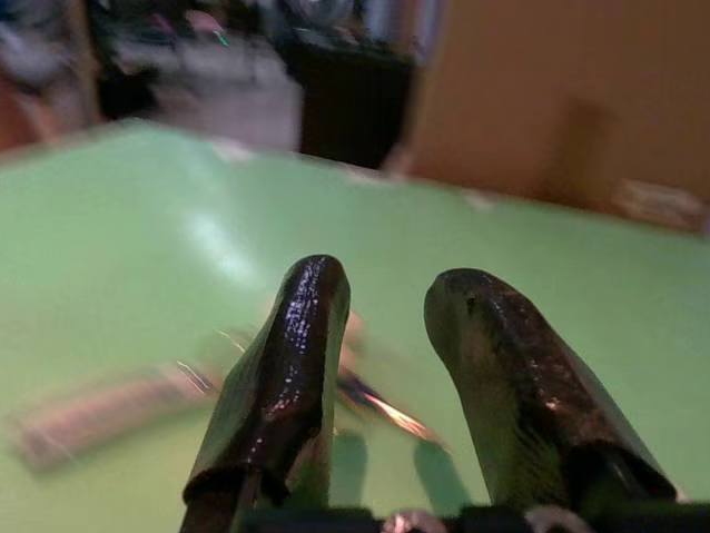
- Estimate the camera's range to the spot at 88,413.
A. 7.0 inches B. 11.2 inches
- A. 7.0 inches
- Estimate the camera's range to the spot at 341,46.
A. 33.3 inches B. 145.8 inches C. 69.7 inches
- A. 33.3 inches
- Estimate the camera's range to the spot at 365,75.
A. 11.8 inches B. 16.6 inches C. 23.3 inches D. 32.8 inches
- D. 32.8 inches
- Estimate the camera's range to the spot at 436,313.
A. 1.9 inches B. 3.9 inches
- B. 3.9 inches
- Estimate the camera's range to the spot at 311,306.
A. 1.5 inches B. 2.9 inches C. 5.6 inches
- B. 2.9 inches
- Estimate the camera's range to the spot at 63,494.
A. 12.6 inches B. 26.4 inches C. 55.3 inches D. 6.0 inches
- D. 6.0 inches
